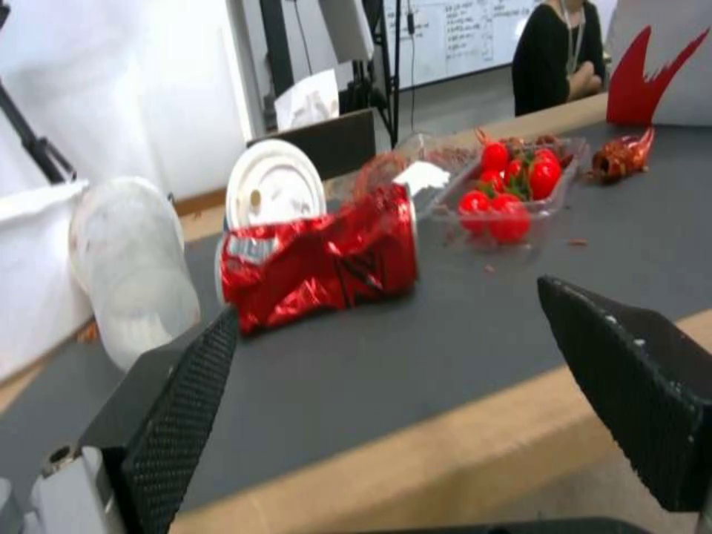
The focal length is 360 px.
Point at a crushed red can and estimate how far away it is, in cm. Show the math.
Position in the image: (285, 271)
Edges: (221, 289), (415, 233)
Span in the image = sqrt((415 - 221)^2 + (289 - 233)^2) = 202 px
Real span: about 12.6 cm
Distance from the camera = focal length * real span / span in the image = 360 * 12.6 / 202 = 22.5 cm
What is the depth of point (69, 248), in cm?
30.7
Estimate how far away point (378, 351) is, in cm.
21.2
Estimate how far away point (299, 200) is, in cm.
31.8
